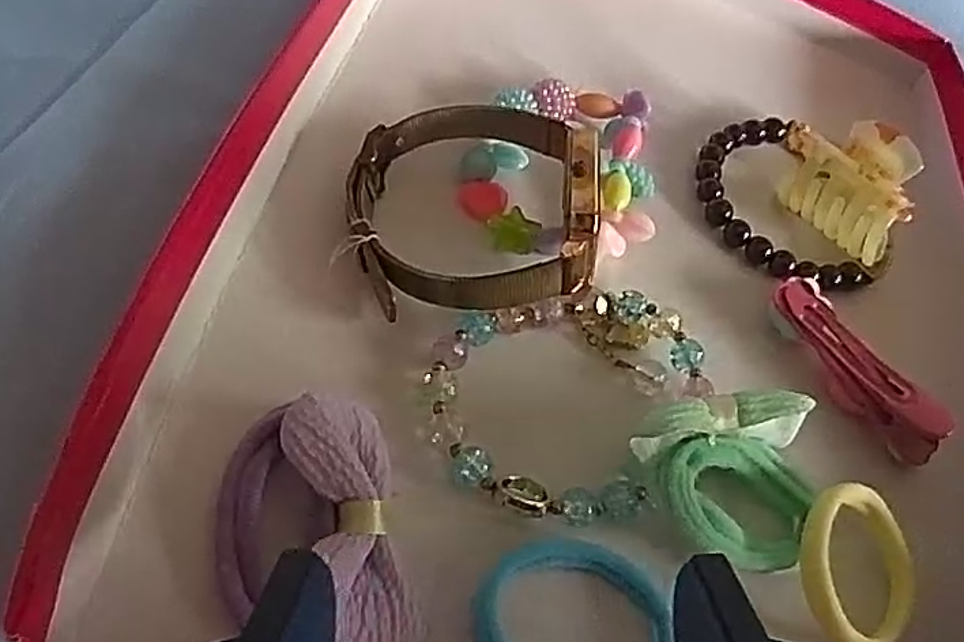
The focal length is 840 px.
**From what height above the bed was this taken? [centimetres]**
16.4 cm

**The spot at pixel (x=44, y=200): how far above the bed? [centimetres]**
2.3 cm

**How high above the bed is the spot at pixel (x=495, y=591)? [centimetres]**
1.6 cm

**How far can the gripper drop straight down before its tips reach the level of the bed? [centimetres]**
3.6 cm

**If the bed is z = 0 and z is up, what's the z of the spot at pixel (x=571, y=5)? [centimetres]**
0.0 cm

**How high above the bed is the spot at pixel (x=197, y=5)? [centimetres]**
1.8 cm

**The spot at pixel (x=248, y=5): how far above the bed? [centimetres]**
1.7 cm

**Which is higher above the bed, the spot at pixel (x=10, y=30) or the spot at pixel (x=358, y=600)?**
the spot at pixel (x=358, y=600)

